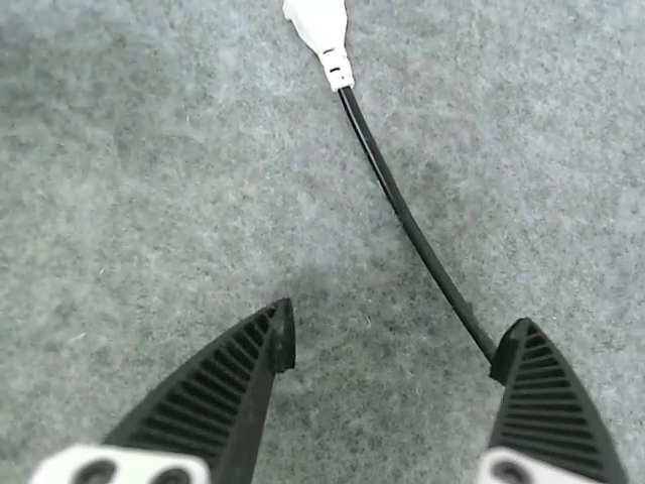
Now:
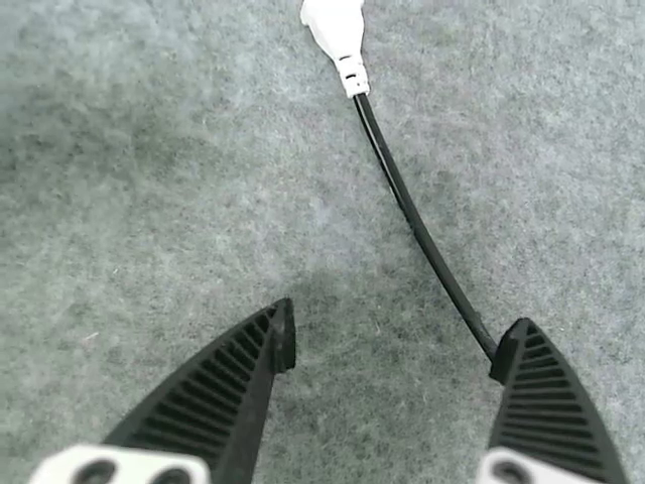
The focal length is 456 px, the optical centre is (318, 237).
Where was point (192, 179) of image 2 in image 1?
[177, 177]
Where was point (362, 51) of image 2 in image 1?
[346, 44]
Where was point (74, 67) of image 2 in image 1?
[54, 66]
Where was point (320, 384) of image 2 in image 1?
[312, 379]
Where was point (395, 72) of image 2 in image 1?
[380, 63]
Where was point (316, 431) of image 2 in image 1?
[309, 426]
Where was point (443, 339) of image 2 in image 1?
[435, 331]
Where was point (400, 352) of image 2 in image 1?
[392, 345]
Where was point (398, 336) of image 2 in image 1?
[389, 329]
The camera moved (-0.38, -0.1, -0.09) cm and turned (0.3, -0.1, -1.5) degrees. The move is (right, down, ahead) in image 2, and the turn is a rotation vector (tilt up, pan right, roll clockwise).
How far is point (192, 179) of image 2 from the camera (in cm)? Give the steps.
In image 1: (177, 177)
Lens distortion: small
Corrected for the turn = (177, 177) rotated by (-0.3, 0.1, 1.5) degrees = (180, 176)
Disparity in x = 180 - 192 = -12 px
Pixels from centre = 180 - 318 = -138 px
Depth = (focal length * move right - pixels from centre * move ahead) / disparity = (456 * (-0.38) - (-138) * (-0.09)) / (-12) = (-173.28 - 12.42) / (-12) = -185.7 / (-12) = 15.5 cm
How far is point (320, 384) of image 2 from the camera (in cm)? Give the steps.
In image 1: (312, 379)
Lens distortion: small
Corrected for the turn = (312, 379) rotated by (-0.3, 0.1, 1.5) degrees = (309, 381)
Disparity in x = 309 - 320 = -11 px
Pixels from centre = 309 - 318 = -9 px
Depth = (focal length * move right - pixels from centre * move ahead) / disparity = (456 * (-0.38) - (-9) * (-0.09)) / (-11) = (-173.28 - 0.81) / (-11) = -174.09 / (-11) = 15.8 cm
